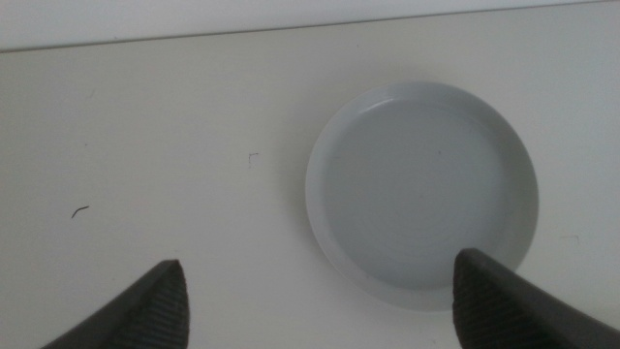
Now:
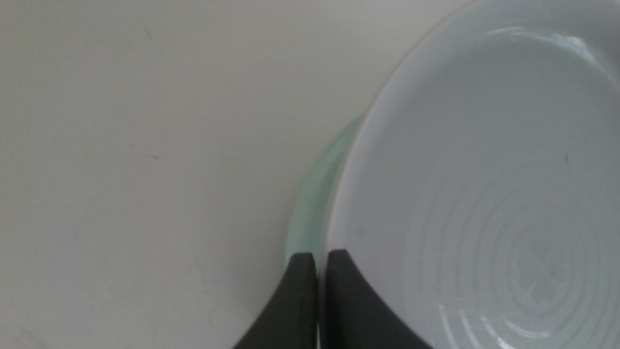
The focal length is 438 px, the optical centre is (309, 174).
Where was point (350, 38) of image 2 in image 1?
[584, 271]
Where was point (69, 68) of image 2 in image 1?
[395, 266]
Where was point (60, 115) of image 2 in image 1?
[386, 296]
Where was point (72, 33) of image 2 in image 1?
[399, 244]
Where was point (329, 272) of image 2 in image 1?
on the gripper
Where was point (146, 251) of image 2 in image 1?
out of view
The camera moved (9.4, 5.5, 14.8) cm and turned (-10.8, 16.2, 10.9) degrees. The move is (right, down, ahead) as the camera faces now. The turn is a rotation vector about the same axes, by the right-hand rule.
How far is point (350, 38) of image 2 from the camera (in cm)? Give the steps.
Match in image 1: (584, 271)
Lens distortion: small
Without the rotation = (584, 271) rotated by (10.8, -16.2, -10.9) degrees = (436, 145)
Parallax in y = 145 − 38 = 107 px
Pixels from centre = 145 − 174 = -29 px
Depth = (focal length × move down − pixels from centre × move ahead) / parallax = (438 × 5.5 − (-29) × 14.8) / 107 = (2409 − (-429.2)) / 107 = 2838.2 / 107 = 26.5 cm
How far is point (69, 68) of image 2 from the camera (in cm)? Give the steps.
Match in image 1: (395, 266)
Lens distortion: small
Without the rotation = (395, 266) rotated by (10.8, -16.2, -10.9) degrees = (277, 176)
Parallax in x = 277 − 69 = 208 px
Pixels from centre = 277 − 309 = -32 px
Depth = (focal length × move right − pixels from centre × move ahead) / parallax = (438 × 9.4 − (-32) × 14.8) / 208 = (4117.2 − (-473.6)) / 208 = 4590.8 / 208 = 22.1 cm
